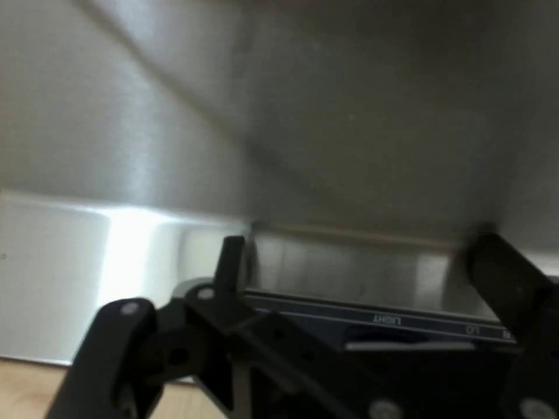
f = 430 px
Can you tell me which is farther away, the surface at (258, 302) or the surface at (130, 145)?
the surface at (258, 302)
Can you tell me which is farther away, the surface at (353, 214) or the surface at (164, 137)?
the surface at (353, 214)
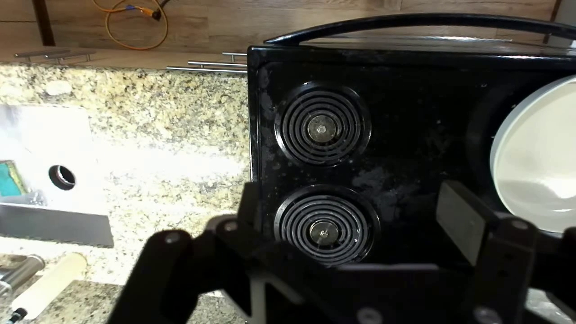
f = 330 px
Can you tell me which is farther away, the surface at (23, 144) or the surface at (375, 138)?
the surface at (23, 144)
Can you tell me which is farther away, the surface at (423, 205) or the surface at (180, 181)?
the surface at (180, 181)
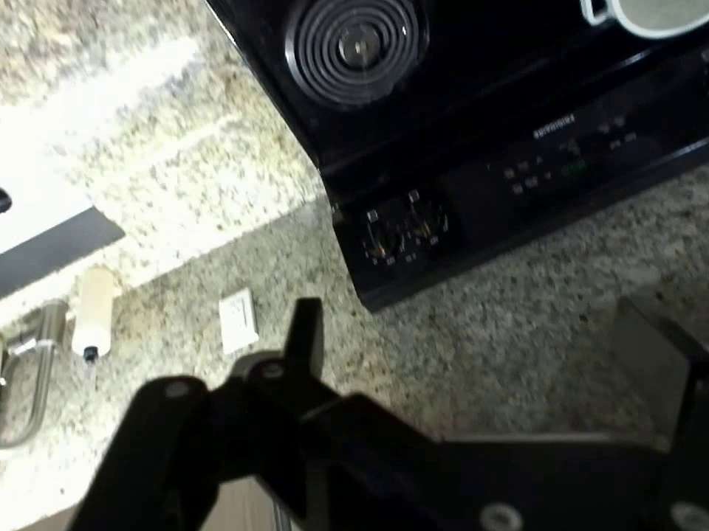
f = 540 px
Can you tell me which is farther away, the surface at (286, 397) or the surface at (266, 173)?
the surface at (266, 173)
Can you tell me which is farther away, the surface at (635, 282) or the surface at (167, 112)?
the surface at (167, 112)
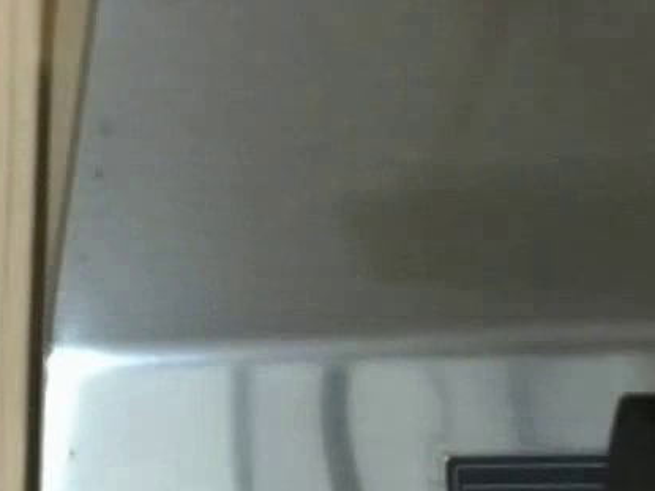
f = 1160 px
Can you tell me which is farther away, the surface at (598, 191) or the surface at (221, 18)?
the surface at (598, 191)
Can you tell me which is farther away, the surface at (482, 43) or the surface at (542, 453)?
the surface at (542, 453)
